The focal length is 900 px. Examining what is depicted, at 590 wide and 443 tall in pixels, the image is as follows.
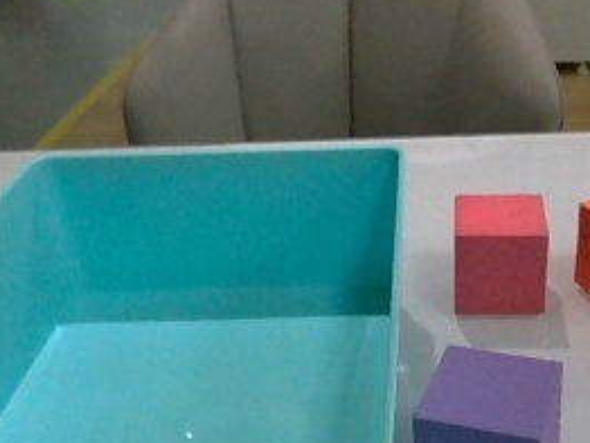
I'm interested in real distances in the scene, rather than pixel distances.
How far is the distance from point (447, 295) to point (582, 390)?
13.1 centimetres

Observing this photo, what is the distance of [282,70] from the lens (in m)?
1.087

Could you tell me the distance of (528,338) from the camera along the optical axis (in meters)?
0.551

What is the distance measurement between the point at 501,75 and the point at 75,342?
0.553 m

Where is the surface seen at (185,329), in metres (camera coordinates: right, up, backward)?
(-0.069, -0.071, -0.598)

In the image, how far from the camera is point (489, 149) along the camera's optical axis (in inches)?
32.47

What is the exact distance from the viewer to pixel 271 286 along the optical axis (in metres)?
0.626

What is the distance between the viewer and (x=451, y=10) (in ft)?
3.267

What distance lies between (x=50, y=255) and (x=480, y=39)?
1.805ft

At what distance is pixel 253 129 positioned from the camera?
3.618 feet

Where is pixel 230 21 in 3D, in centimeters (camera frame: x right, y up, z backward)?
(-7.0, 23.2, -108.4)

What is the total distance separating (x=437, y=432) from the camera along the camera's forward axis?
39.4cm

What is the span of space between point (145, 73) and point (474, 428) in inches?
29.32

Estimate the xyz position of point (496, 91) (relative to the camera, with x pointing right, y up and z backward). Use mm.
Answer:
(217, 140, -953)

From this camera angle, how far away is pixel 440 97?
1017 mm

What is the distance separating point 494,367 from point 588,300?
0.614ft

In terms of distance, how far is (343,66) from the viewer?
1078 mm

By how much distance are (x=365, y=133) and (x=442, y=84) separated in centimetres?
11.5
